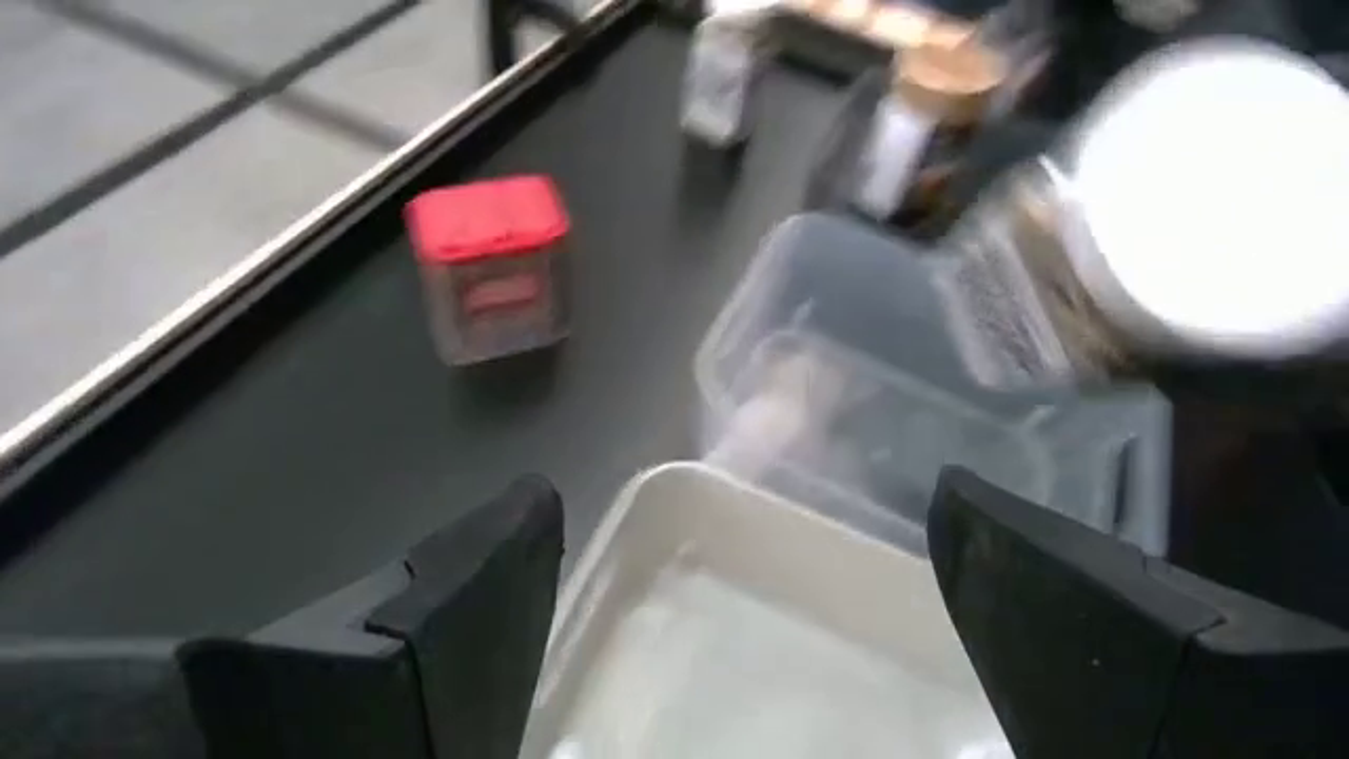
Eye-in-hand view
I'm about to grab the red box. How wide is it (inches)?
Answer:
2.8
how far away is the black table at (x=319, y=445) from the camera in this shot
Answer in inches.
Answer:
13.1
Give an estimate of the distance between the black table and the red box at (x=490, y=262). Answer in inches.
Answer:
4.9
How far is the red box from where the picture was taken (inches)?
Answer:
12.6
